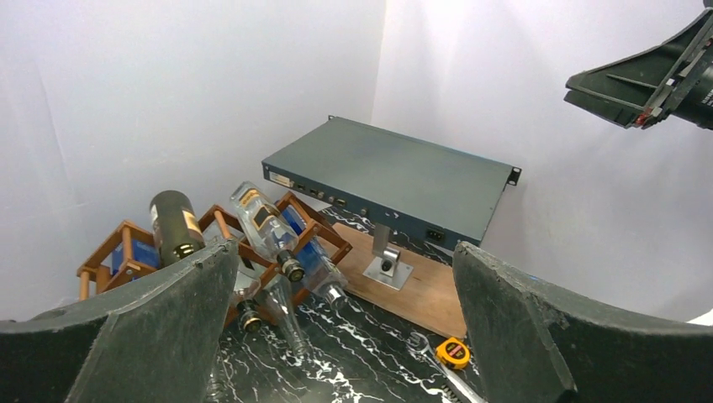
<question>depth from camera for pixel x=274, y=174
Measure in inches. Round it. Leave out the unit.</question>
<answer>29</answer>
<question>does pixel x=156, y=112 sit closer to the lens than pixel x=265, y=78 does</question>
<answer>yes</answer>
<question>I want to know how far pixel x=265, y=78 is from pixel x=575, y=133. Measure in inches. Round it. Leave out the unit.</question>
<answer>27</answer>
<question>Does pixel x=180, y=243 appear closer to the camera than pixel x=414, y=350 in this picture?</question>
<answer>yes</answer>
